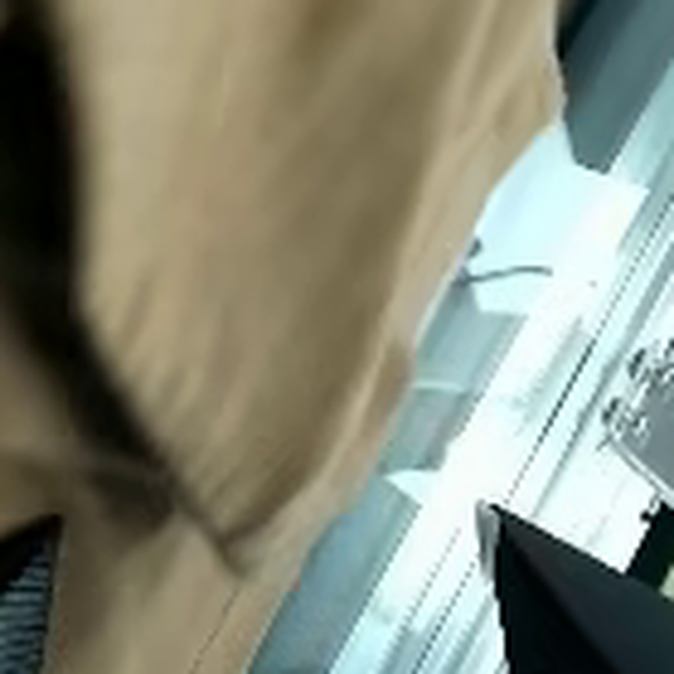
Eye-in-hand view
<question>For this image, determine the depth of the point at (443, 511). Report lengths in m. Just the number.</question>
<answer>0.350</answer>
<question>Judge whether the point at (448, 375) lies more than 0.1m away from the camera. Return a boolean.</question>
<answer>true</answer>
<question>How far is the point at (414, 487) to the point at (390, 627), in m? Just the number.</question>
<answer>0.050</answer>
